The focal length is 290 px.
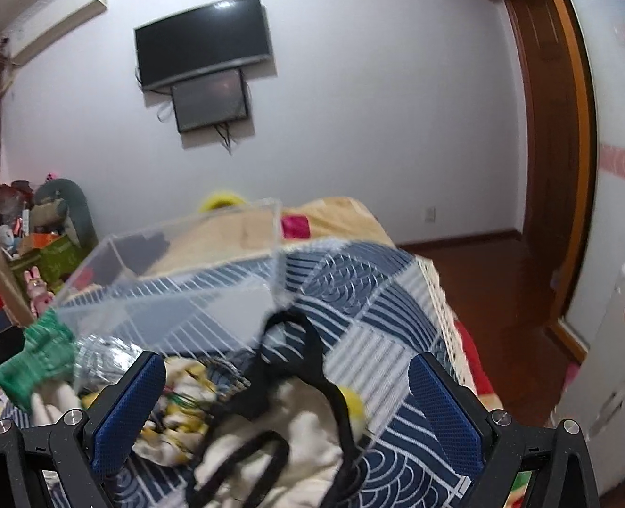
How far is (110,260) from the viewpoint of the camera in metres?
0.33

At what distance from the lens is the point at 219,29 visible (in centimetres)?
114.7

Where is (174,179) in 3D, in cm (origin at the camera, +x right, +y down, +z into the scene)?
(-78.3, -44.4, 150.8)

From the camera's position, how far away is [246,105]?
1.35m

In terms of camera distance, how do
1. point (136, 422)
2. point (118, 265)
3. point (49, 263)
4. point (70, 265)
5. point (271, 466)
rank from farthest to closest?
point (70, 265), point (49, 263), point (118, 265), point (271, 466), point (136, 422)

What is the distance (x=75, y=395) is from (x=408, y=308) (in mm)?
307

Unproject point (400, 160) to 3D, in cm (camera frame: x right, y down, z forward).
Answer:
(53.0, -56.1, 163.1)

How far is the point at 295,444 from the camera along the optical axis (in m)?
0.13

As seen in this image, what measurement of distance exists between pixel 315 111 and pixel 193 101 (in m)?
0.65

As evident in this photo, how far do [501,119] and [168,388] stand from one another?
7.401 feet

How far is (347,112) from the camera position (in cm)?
148.7

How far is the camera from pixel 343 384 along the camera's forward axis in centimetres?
20.2

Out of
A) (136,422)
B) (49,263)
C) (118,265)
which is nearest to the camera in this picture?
(136,422)

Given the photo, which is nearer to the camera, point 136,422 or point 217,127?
point 136,422

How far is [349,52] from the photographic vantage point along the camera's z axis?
52.78 inches

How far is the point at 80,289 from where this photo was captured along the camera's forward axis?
0.26 m

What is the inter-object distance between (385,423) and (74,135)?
6.783 feet

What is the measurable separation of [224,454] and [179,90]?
5.325 ft

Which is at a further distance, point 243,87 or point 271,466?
point 243,87

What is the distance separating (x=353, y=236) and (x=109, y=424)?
2.590ft

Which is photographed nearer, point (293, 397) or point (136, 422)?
point (136, 422)

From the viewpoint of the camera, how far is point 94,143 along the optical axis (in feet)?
4.32

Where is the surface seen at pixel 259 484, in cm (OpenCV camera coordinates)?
(-2.4, 11.5, 11.1)
